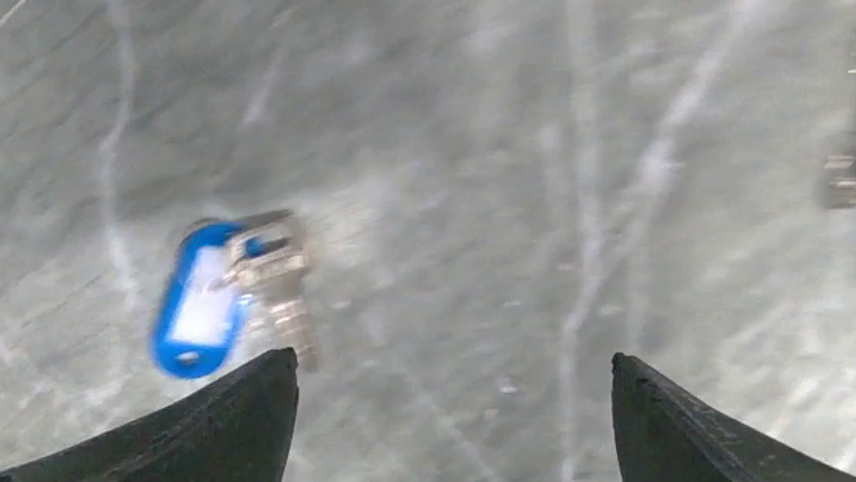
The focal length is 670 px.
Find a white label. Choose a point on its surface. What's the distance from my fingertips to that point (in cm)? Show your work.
Where the fingertips would meet: at (452, 365), depth ≈ 14.9 cm
White label: at (202, 317), depth ≈ 19.0 cm
Forward = object depth - fingertip depth = 19.0 - 14.9 = 4.1 cm
Right of the fingertips ≈ -7.4 cm
Down from the fingertips ≈ -0.9 cm
Distance = √(forward² + right² + down²) = √(4.1² + (-7.4)² + (-0.9)²) = 8.5 cm
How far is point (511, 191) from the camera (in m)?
0.213
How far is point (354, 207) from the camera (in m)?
0.196
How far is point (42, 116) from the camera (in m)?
0.157
